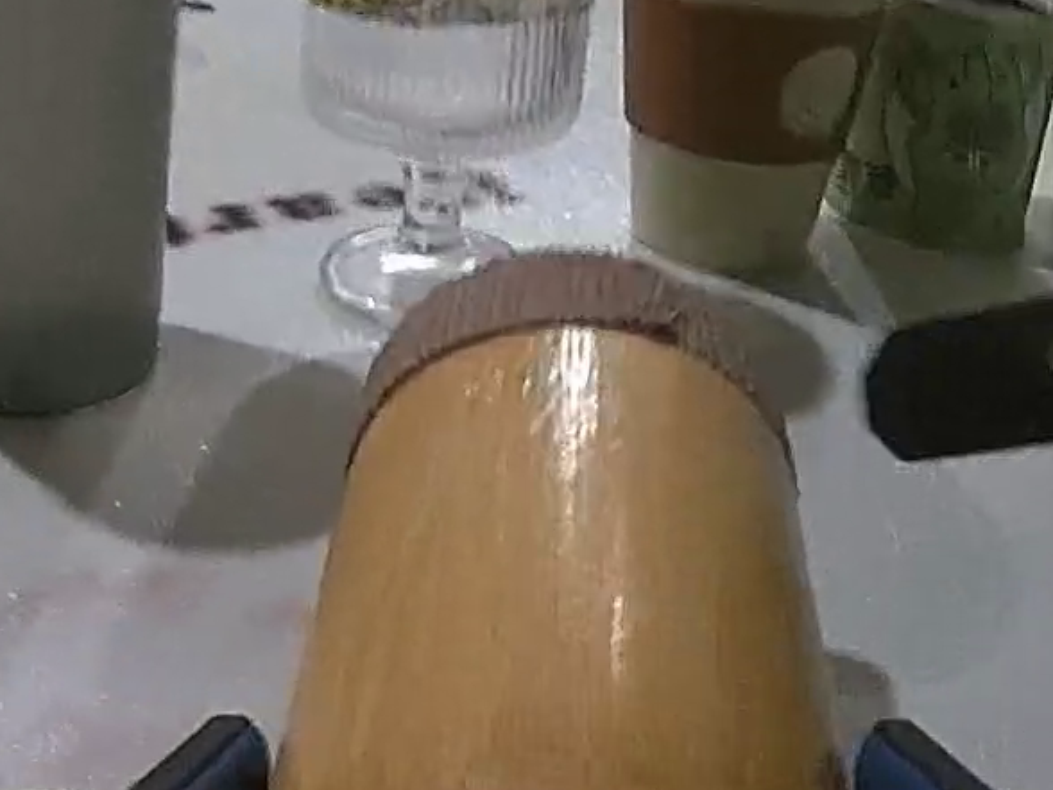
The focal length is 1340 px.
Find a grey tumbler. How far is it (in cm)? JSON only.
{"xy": [22, 140], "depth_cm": 25.4}
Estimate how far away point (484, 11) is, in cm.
29.2
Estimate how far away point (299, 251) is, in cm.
37.5
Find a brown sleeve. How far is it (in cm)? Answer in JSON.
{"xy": [747, 77], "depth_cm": 35.1}
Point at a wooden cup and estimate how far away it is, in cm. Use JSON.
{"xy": [559, 669], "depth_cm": 11.7}
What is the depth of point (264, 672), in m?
0.227
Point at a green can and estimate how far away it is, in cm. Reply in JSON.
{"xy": [962, 113], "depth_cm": 40.3}
